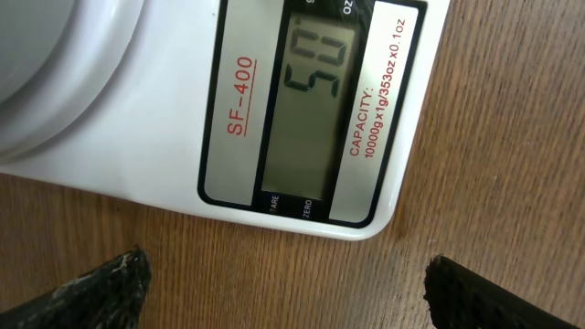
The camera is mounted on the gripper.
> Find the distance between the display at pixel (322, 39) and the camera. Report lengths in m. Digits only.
0.083
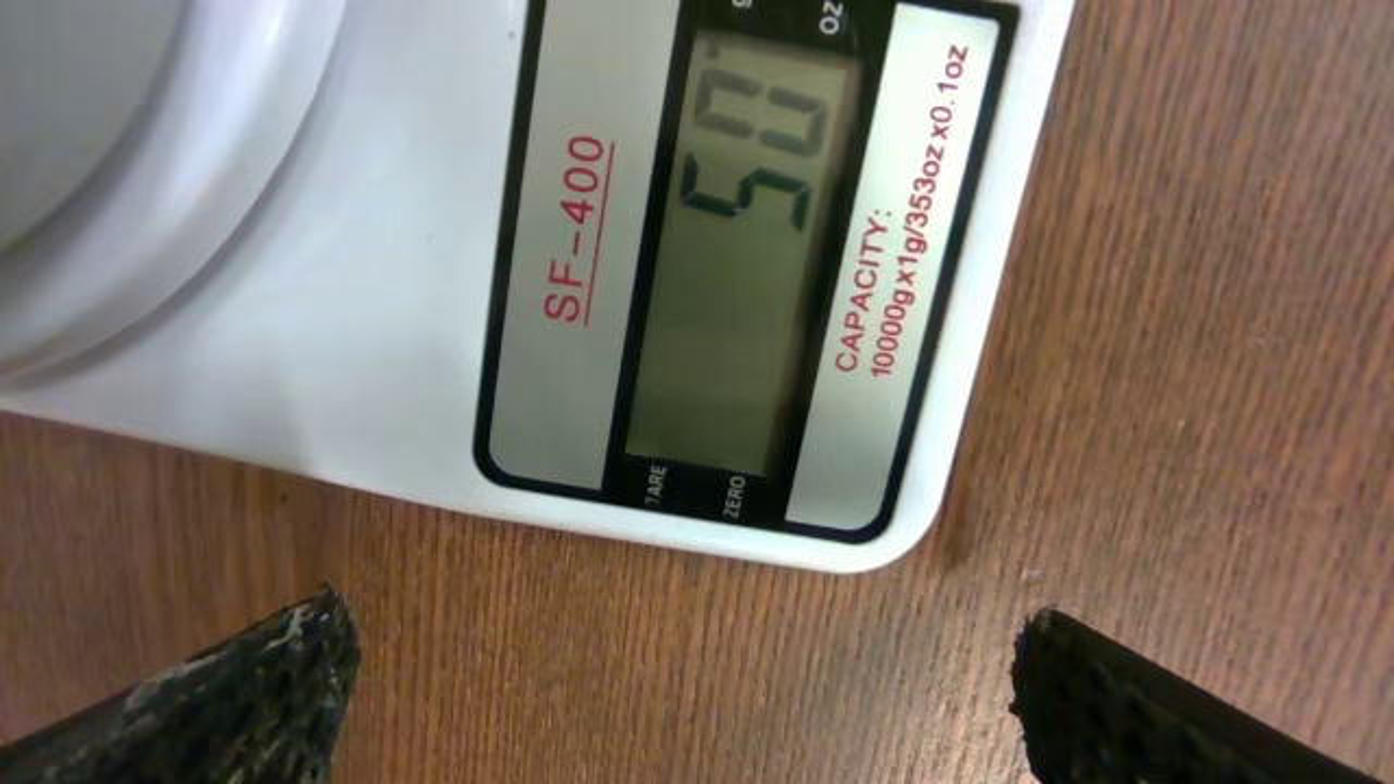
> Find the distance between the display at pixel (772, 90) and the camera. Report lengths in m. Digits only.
0.083
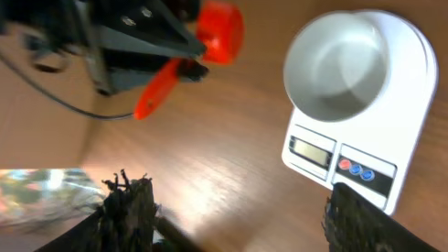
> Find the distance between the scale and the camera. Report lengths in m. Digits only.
0.354
